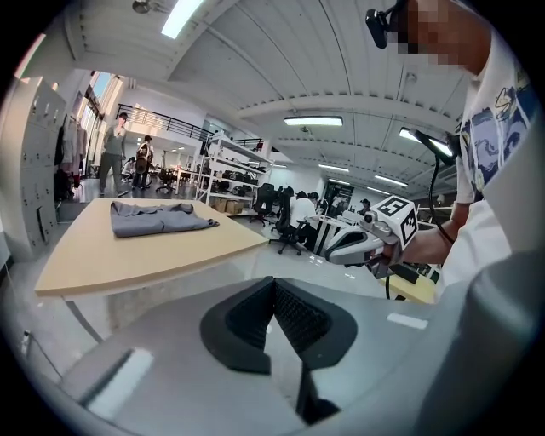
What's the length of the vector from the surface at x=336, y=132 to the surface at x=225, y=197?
The surface at x=225, y=197 lies at a distance from the surface at x=336, y=132 of about 127.2 inches.

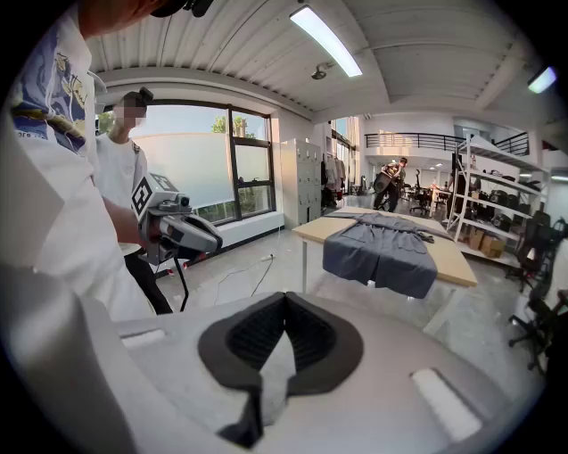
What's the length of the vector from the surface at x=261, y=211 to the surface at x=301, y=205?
The surface at x=301, y=205 lies at a distance from the surface at x=261, y=211 of about 35.1 inches.

